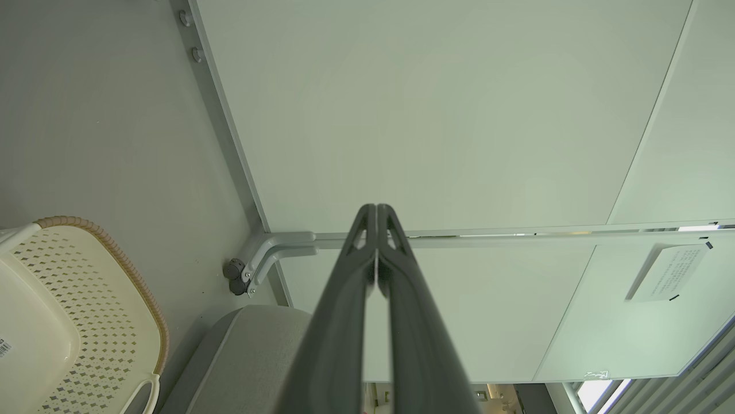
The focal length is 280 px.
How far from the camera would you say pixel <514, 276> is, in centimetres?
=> 104.2 cm or so.
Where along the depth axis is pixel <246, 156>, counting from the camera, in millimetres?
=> Somewhere near 836 mm.
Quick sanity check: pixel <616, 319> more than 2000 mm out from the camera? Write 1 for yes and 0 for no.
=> 0
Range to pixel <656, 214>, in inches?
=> I'd estimate 33.7 in.
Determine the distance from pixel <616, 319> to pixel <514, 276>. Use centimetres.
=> Around 56.1 cm, point to point.
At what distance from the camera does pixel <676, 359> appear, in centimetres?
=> The camera is 130.3 cm from pixel <676, 359>.
